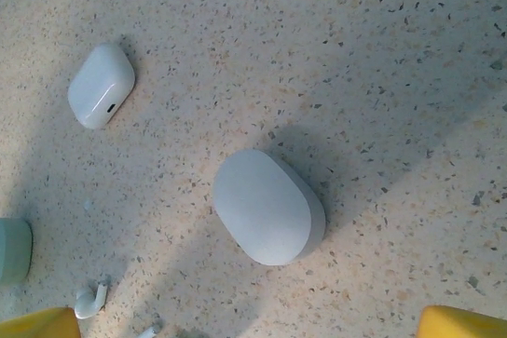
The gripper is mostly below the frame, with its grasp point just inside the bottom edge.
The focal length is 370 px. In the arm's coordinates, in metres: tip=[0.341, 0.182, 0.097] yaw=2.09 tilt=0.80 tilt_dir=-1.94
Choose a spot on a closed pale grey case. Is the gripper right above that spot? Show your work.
Closed pale grey case: at (268, 206)
Spot straight below the gripper: (351, 288)
Offset right in the image ≈ -0.026 m
Offset up in the image ≈ 0.037 m
Image right, in the arm's axes = (cos(yaw), sin(yaw)) = (cos(2.09), sin(2.09)) = (-0.496, 0.868)
Image up, in the arm's axes = (-sin(yaw), cos(yaw)) = (-0.868, -0.496)
Move = offset right × image right + offset up × image up = -0.026 × (-0.496, 0.868) + 0.037 × (-0.868, -0.496) = (-0.019, -0.041) m
Goal = tip + move = (0.341, 0.182) + (-0.019, -0.041) = (0.322, 0.141) m
Distance to move = √((-0.019)² + (-0.041)²) = 0.045 m
Lined up (within 0.02 m)? 0.045 ≥ 0.02, so no
